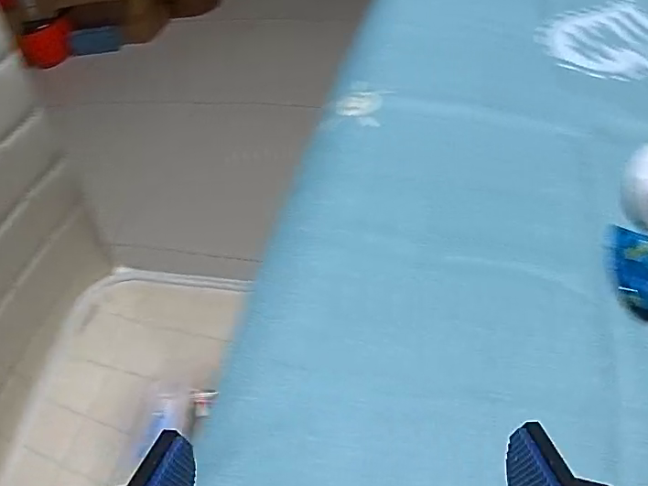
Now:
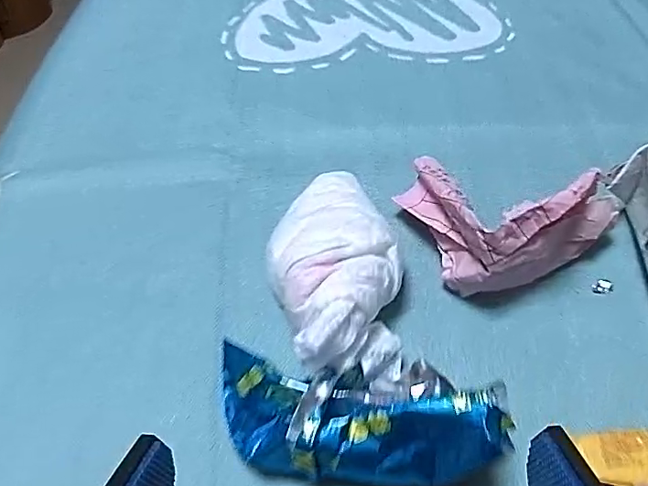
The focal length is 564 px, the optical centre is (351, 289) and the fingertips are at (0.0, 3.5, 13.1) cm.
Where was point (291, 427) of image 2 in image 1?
out of view
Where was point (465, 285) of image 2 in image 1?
out of view
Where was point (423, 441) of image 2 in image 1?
out of view
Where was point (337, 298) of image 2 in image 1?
out of view
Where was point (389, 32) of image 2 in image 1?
out of view
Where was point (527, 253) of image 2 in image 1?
out of view
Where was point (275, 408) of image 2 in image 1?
out of view
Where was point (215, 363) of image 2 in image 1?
[592, 245]
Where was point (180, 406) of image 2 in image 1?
[572, 268]
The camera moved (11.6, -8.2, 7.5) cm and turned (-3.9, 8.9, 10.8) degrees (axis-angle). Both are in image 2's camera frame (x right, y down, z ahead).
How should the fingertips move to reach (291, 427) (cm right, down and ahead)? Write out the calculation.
In image 1: out of view, so can't triangulate
Depth: about 14.9 cm
Right of the camera: about -1.6 cm
Down from the camera: about 3.8 cm
From the fingertips = (right, down, depth) - fingertips = (-1.6, 3.8, 14.9) - (0.0, 3.5, 13.1) = (-1.6, 0.3, 1.8) cm
Between the fingers? no
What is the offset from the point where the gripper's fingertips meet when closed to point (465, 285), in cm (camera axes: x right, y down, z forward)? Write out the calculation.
In image 1: out of view, so can't triangulate
Depth: about 19.3 cm
Right of the camera = (x - centre x) * depth / focal length = (465 - 351) * 19.3 / 564 = 3.9 cm
Down from the camera = (y - centre y) * depth / focal length = (285 - 289) * 19.3 / 564 = -0.1 cm
From the fingertips = (right, down, depth) - fingertips = (3.9, -0.1, 19.3) - (0.0, 3.5, 13.1) = (3.9, -3.6, 6.2) cm
Between the fingers? no
